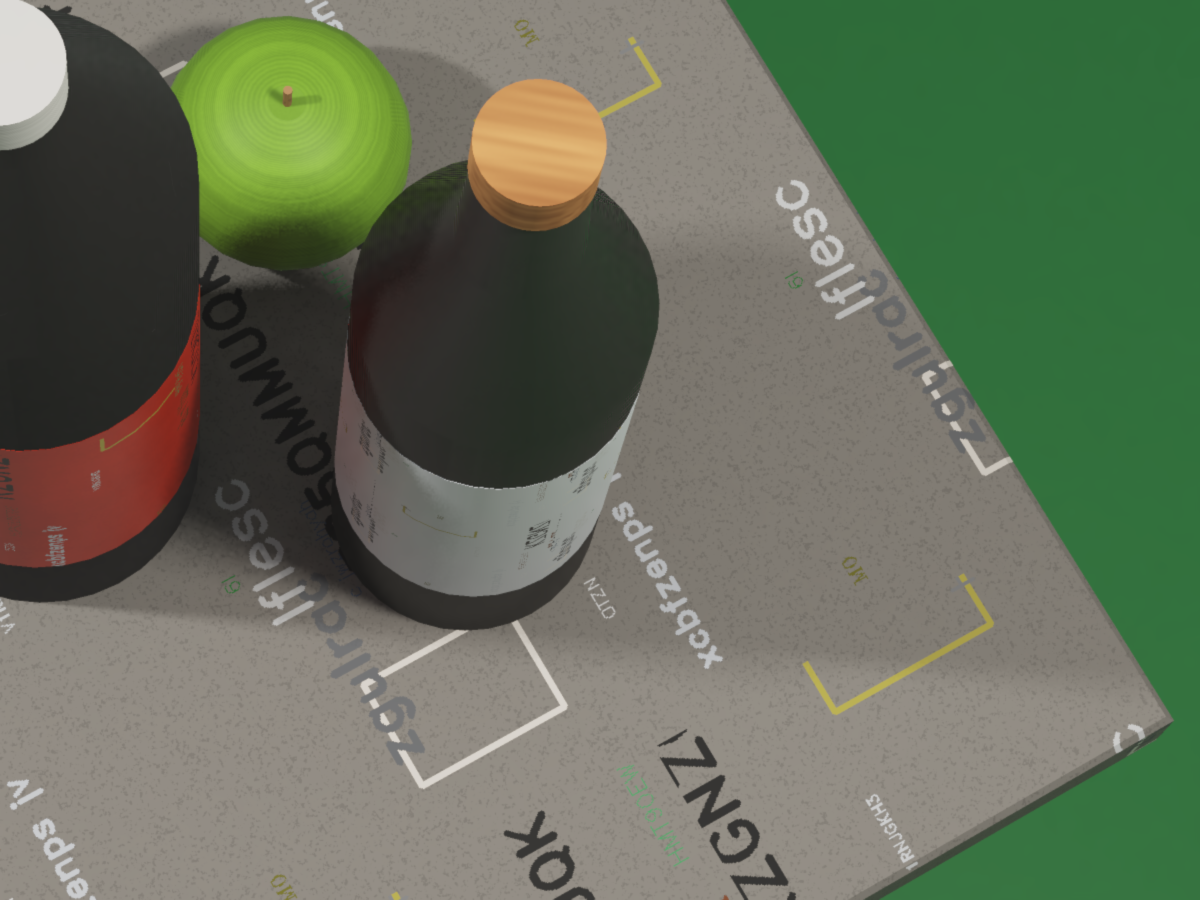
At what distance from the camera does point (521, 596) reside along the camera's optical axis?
1.266 meters

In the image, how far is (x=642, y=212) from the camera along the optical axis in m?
1.331

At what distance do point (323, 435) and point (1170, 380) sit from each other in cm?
85.1

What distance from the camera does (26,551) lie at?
1.229 meters

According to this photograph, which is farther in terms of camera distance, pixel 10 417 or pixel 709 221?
pixel 709 221

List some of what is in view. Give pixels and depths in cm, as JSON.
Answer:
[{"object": "bottle", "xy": [491, 368], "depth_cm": 109.0}]

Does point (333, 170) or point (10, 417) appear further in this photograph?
point (333, 170)

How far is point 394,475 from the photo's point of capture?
1.169m

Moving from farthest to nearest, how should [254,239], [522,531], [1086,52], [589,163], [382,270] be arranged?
[1086,52] > [254,239] > [522,531] > [382,270] > [589,163]

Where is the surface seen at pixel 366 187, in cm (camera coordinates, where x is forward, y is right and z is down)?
(127.0, -6.5, -7.3)

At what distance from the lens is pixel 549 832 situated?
4.192 ft

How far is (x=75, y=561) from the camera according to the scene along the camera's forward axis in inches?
49.03

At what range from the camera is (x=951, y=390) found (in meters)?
1.323

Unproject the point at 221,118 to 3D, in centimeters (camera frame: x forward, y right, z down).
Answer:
(126.2, -10.5, -9.2)

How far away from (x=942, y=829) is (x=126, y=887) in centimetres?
22.9

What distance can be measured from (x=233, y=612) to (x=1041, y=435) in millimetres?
843

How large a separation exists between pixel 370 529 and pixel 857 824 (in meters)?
0.167

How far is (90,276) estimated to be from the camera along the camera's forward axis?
105.0 centimetres
